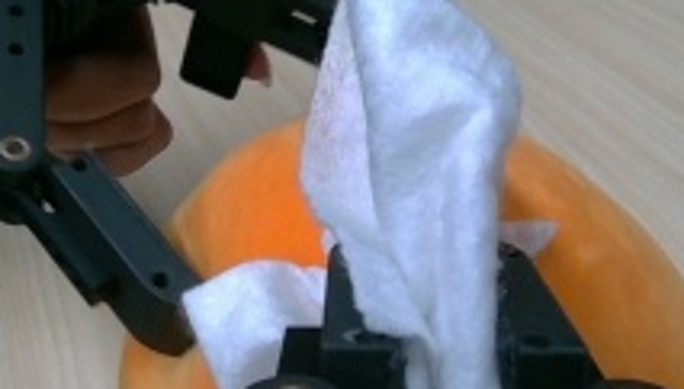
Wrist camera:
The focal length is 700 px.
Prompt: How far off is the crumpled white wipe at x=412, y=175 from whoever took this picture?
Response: In this image, the depth of the crumpled white wipe at x=412, y=175 is roughly 0.08 meters.

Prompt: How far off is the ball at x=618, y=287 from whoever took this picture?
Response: In this image, the depth of the ball at x=618, y=287 is roughly 0.11 meters.

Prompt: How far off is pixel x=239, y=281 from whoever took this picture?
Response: In this image, the depth of pixel x=239, y=281 is roughly 0.10 meters.

